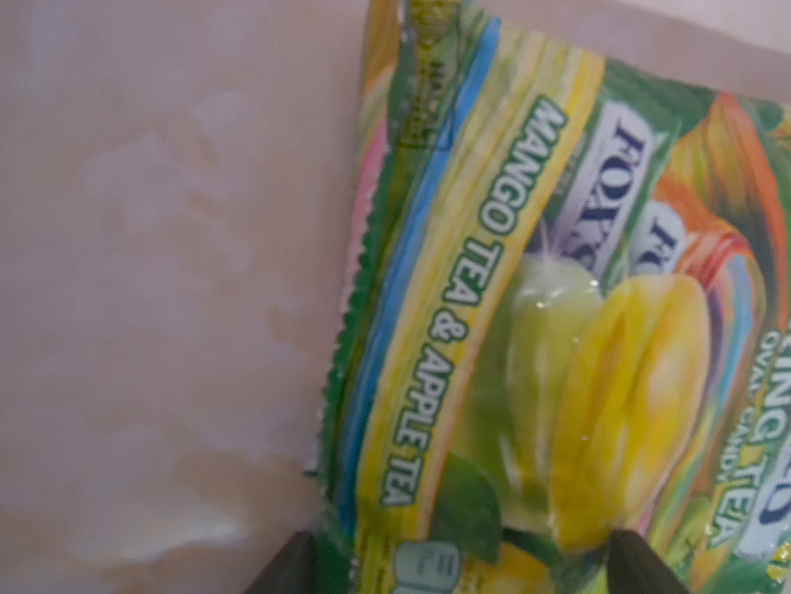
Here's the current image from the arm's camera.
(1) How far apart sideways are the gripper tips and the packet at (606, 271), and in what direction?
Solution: Right: 24 millimetres.
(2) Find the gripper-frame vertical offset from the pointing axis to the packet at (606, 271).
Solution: Up: 56 millimetres.
